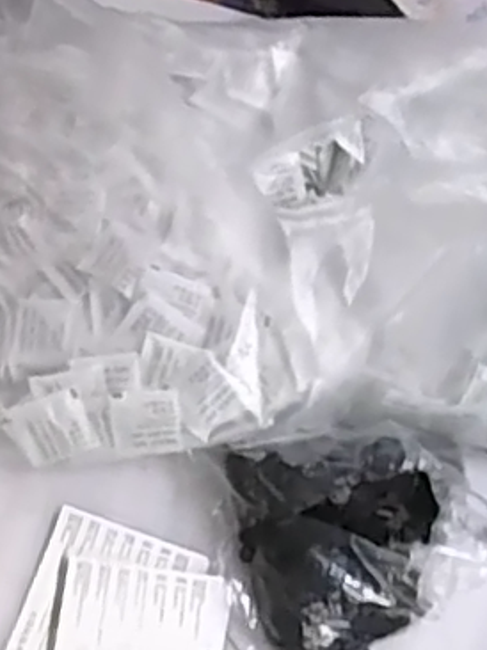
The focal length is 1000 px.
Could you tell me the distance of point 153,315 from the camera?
57.2cm

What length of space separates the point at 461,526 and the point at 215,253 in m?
0.223

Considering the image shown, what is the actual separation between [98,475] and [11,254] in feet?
0.476

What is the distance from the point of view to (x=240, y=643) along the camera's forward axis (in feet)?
1.828

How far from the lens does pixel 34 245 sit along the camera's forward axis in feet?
1.974

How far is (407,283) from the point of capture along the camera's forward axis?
58.8cm

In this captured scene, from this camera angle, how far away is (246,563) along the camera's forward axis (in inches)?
22.75

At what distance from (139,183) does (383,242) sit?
15.3 cm

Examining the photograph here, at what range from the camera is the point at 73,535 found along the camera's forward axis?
570 millimetres

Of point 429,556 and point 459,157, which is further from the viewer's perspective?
point 459,157

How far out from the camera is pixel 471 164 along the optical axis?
674 mm

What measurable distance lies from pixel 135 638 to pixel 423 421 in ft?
0.714

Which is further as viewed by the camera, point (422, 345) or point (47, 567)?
point (422, 345)

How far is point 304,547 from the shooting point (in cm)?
55.5

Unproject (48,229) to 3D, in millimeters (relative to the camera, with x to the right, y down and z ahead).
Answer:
(-119, -58, 602)

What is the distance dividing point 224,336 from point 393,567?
0.159 meters

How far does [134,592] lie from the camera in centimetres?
55.5

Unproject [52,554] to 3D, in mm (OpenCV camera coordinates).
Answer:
(-110, 132, 564)

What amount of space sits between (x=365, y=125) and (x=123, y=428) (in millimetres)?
286

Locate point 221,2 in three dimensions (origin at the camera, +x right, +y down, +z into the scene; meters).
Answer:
(-0.020, -0.277, 0.856)

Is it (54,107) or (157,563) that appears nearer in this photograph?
(157,563)
